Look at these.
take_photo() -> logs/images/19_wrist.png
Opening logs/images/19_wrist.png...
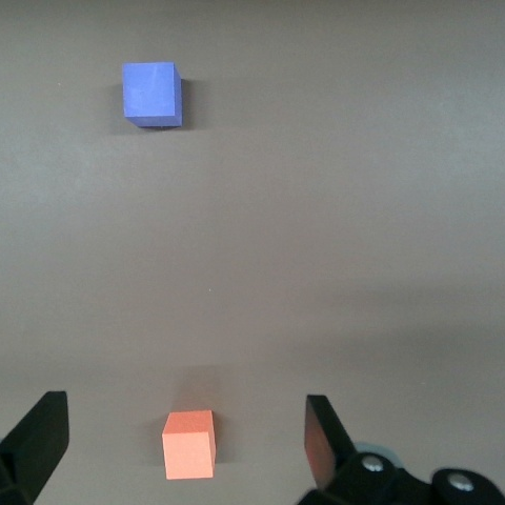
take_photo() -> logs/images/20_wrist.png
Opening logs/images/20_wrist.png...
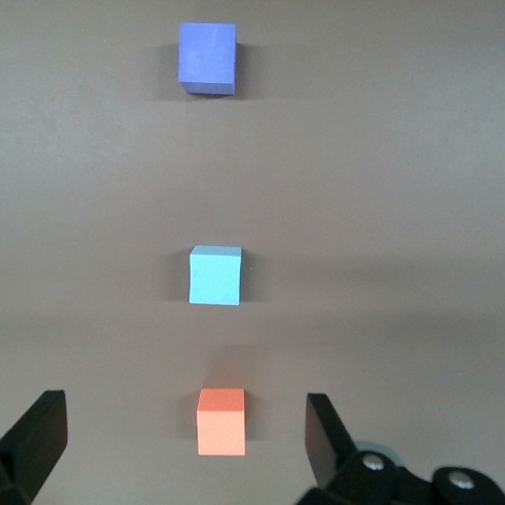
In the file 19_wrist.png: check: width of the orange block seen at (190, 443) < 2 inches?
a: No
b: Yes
a
